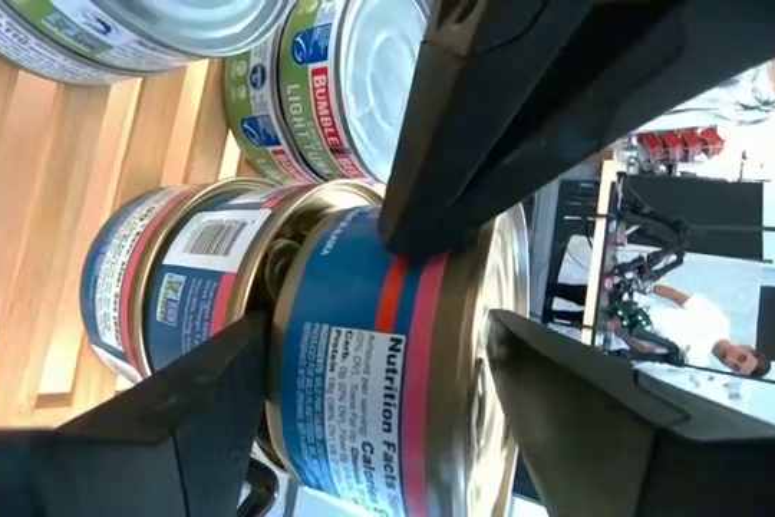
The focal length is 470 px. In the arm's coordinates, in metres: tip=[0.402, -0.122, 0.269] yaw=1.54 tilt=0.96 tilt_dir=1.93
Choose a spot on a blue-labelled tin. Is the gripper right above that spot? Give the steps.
Blue-labelled tin: pixel (158, 289)
Spot straight below the gripper: (128, 301)
Gap right in the image ≈ -0.018 m, after correcting for the viewing angle (in raw pixels, the point is right of the landing spot)
Gap up in the image ≈ 0.009 m
Image right, in the arm's axes = (cos(yaw), sin(yaw)) = (cos(1.54), sin(1.54)) = (0.031, 1.000)
Image up, in the arm's axes = (-sin(yaw), cos(yaw)) = (-1.000, 0.031)
Move = gap right · image right + gap up · image up = -0.018 · (0.031, 1.000) + 0.009 · (-1.000, 0.031) = (-0.010, -0.018) m
Goal = tip + move = (0.402, -0.122) + (-0.010, -0.018) = (0.392, -0.140) m
Length of the move = √((-0.010)² + (-0.018)²) = 0.021 m
Lined up (within 0.02 m)? 0.021 ≥ 0.02, so no
